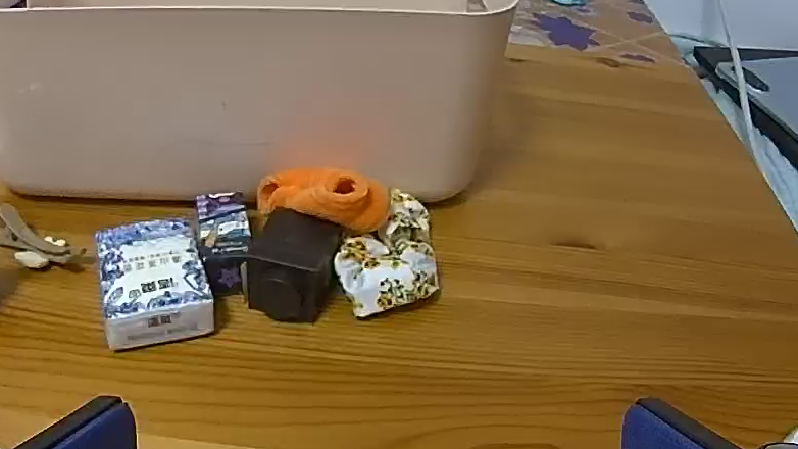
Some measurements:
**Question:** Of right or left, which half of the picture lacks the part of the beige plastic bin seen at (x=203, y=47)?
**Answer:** Right.

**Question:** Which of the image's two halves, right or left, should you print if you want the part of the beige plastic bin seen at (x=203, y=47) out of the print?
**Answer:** Right.

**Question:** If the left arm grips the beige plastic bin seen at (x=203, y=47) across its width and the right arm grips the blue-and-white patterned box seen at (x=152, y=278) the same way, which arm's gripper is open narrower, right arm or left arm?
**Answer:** Right arm.

